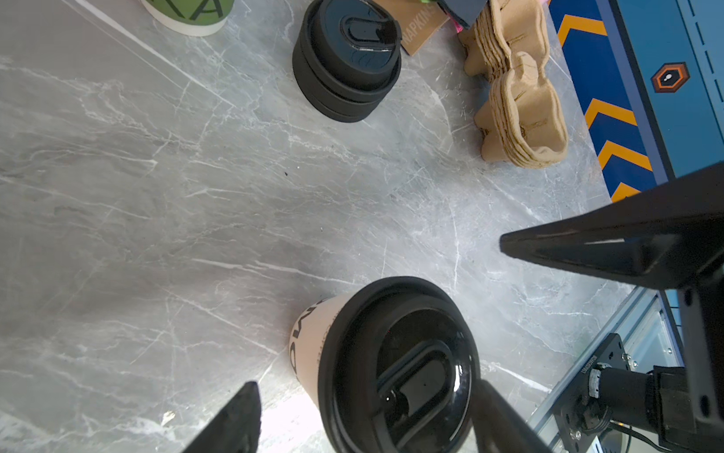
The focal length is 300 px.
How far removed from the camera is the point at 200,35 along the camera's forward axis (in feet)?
0.76

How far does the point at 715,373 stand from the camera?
0.354ft

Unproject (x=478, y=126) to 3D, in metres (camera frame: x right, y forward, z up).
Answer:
(0.150, 0.379, 0.120)

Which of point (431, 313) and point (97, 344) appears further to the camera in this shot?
point (97, 344)

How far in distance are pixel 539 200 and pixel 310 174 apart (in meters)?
0.35

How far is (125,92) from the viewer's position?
202mm

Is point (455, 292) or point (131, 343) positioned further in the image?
point (455, 292)

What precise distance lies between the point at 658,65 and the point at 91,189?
30.78 inches

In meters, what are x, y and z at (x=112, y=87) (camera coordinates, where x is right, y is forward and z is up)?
(-0.164, 0.199, 0.086)

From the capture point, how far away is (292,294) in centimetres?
23.4

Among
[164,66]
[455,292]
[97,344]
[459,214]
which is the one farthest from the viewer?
[459,214]

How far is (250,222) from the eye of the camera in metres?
0.23

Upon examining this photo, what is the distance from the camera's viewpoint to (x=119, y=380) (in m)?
0.18

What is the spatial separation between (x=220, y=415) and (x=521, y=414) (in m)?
0.37

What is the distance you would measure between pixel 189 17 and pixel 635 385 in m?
0.58

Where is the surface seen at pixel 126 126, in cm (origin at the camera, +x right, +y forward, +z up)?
(-15.5, 19.9, 6.2)

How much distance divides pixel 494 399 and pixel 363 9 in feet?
0.89

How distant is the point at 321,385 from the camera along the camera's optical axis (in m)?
0.13

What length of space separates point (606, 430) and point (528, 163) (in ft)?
1.25

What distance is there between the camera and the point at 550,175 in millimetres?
452

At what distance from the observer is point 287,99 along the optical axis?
0.847 ft

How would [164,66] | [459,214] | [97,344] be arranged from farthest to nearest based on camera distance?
[459,214]
[164,66]
[97,344]
